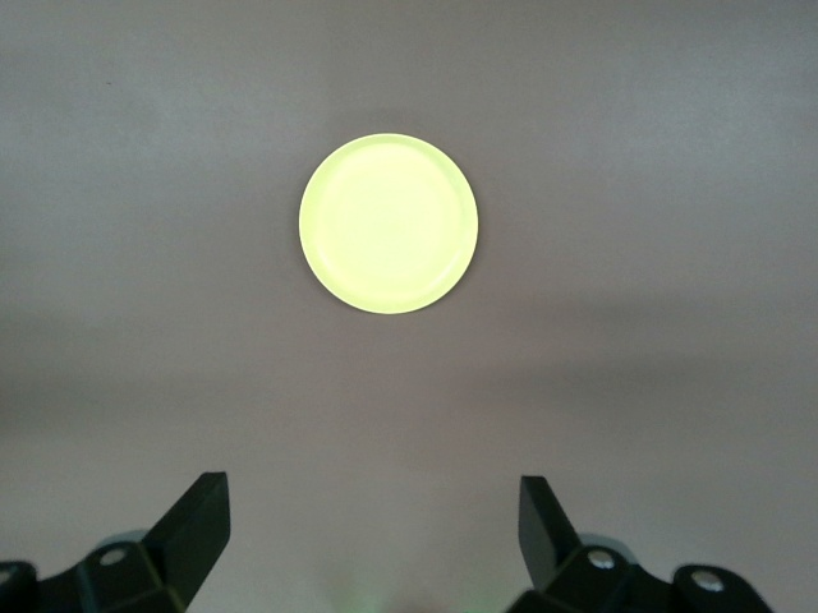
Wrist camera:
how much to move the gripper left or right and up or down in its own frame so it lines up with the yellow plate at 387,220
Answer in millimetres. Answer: left by 11 mm and up by 110 mm
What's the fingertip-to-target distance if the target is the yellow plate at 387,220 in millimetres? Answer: 392 mm
